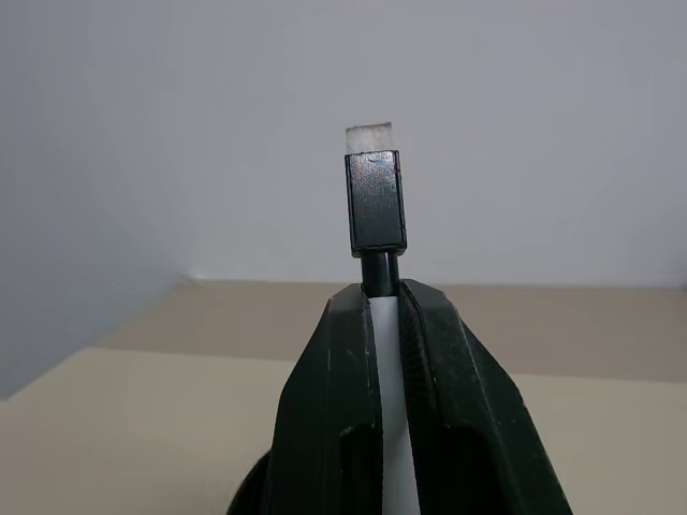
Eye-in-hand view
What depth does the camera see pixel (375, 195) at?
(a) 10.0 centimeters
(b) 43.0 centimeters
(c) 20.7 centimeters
a
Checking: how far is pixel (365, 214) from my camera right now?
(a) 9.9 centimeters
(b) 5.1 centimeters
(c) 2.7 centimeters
a
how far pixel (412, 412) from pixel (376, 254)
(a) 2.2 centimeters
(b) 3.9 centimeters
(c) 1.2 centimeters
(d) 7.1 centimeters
b
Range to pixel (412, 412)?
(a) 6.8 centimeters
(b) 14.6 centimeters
a
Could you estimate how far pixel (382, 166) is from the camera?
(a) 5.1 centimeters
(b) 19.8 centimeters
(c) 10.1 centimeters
c
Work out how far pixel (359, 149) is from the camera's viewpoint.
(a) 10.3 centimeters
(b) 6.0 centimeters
a
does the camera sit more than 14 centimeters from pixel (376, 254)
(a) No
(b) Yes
a
